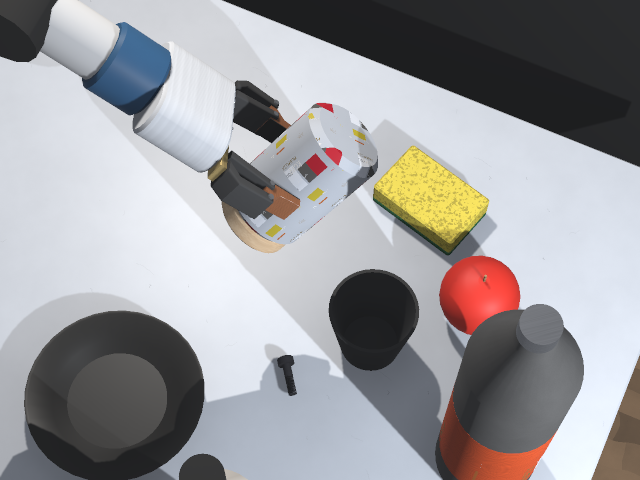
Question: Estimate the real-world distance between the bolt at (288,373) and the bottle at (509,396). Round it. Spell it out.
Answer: thirty-one centimetres

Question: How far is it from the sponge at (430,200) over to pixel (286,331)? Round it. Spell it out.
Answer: nineteen centimetres

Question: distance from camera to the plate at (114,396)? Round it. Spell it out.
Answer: one hundred seventeen centimetres

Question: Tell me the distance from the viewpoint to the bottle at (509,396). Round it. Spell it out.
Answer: ninety-one centimetres

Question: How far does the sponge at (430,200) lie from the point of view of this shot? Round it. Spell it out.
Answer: one hundred twenty-three centimetres

